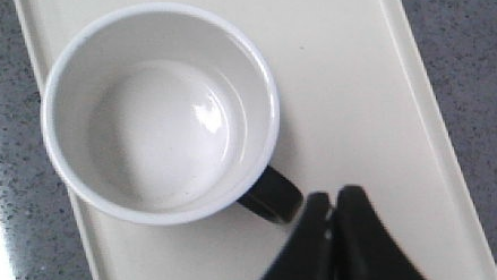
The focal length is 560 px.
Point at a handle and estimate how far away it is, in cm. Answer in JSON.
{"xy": [273, 197], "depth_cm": 25.4}
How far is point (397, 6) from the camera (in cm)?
36.8
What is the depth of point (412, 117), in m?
0.367
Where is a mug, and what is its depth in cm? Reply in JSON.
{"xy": [160, 104], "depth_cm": 30.9}
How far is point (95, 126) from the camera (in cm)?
27.5
